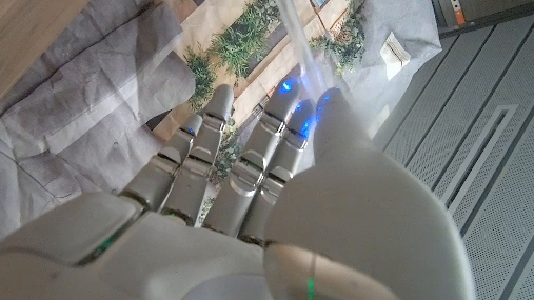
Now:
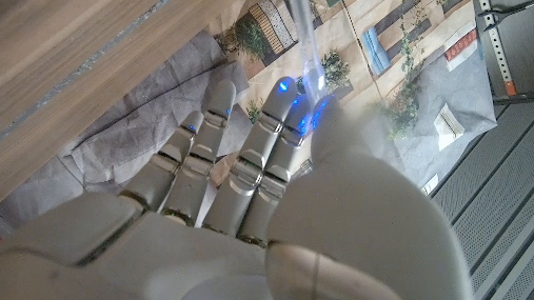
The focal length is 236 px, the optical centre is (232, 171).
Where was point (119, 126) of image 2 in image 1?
[43, 91]
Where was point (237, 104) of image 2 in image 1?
[173, 52]
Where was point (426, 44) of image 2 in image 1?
out of view
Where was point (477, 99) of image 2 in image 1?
[422, 25]
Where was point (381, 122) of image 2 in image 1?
[328, 57]
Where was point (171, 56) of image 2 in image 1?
[87, 3]
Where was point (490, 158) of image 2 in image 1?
[443, 89]
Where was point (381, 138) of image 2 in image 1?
[330, 74]
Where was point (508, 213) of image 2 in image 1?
[458, 137]
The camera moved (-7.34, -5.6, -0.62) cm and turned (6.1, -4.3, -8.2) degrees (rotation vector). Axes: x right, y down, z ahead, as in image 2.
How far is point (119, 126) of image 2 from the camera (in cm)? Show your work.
Match in image 1: (43, 91)
Lens distortion: small, but non-square pixels can throw off triangulation
Estimated depth: about 53.0 cm
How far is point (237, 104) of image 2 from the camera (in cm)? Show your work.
Match in image 1: (173, 52)
Lens distortion: small, but non-square pixels can throw off triangulation
Estimated depth: about 57.7 cm
